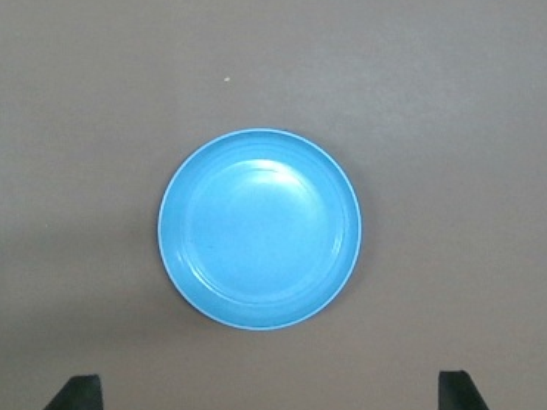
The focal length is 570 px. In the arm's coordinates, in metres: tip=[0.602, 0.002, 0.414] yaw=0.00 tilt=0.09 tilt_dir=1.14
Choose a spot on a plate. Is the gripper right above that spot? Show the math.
Plate: pixel (261, 213)
Spot straight below the gripper: (279, 221)
Error right in the image ≈ -0.017 m
Error up in the image ≈ 0.009 m
Image right, in the arm's axes = (cos(yaw), sin(yaw)) = (cos(0.00), sin(0.00)) = (1.000, 0.000)
Image up, in the arm's axes = (-sin(yaw), cos(yaw)) = (0.000, 1.000)
Move = error right × image right + error up × image up = -0.017 × (1.000, 0.000) + 0.009 × (0.000, 1.000) = (-0.017, 0.009) m
New position = tip + move = (0.602, 0.002) + (-0.017, 0.009) = (0.585, 0.011) m
Length of the move = √((-0.017)² + 0.009²) = 0.019 m
Lined up (within 0.02 m)? 0.019 < 0.02, so yes
